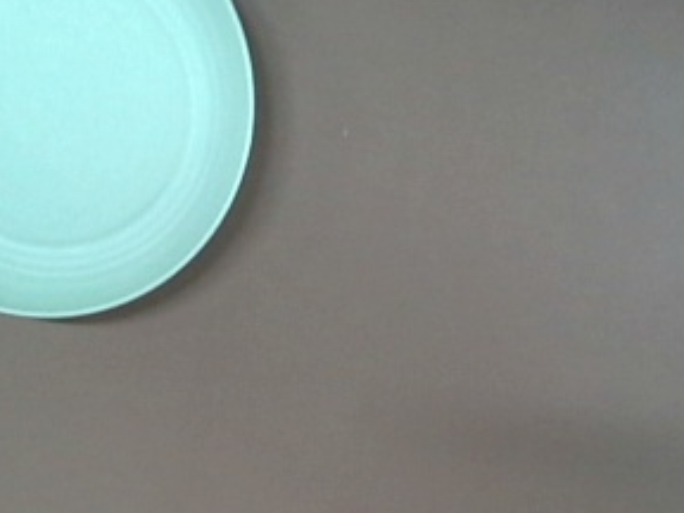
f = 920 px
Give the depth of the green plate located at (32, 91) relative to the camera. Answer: around 0.507m
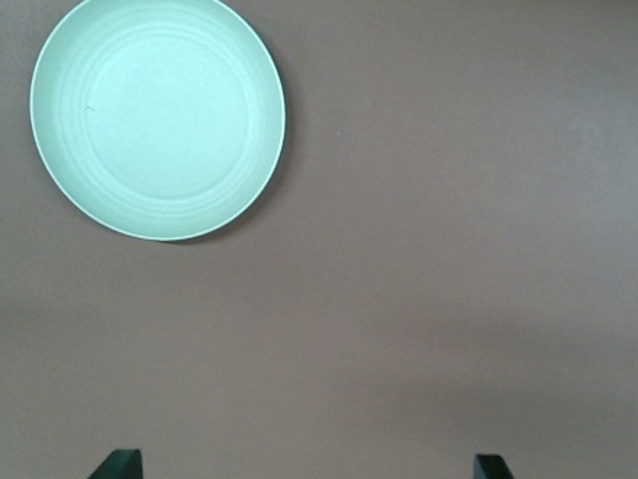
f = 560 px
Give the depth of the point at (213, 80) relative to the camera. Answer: around 0.535m
